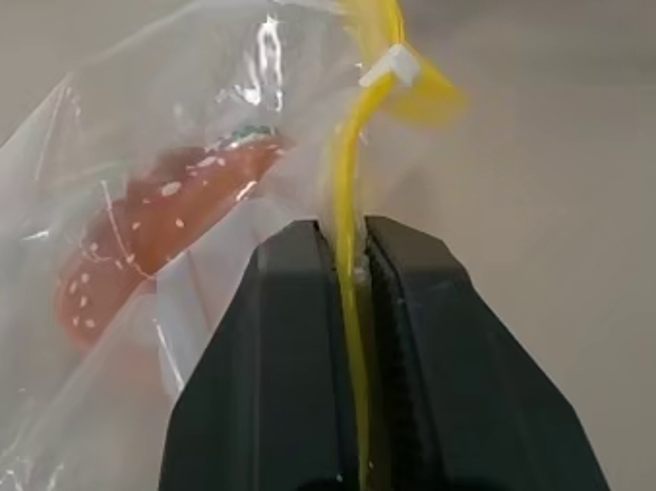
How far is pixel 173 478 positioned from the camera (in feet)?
0.208

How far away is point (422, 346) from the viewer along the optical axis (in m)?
0.070

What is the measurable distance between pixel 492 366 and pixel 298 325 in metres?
0.018

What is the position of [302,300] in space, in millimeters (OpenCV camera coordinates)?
(-2, 5, 75)

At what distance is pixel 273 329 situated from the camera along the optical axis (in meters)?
0.071

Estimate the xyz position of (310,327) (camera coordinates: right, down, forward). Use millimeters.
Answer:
(-2, 8, 72)

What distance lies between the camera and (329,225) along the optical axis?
0.294 ft

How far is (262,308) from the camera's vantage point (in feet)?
0.241

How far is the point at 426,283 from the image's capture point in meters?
0.077

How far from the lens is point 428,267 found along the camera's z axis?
7.9 cm

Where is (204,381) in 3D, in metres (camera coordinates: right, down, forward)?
(-0.011, 0.012, 0.069)

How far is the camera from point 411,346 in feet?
0.232

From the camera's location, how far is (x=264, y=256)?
0.081 metres
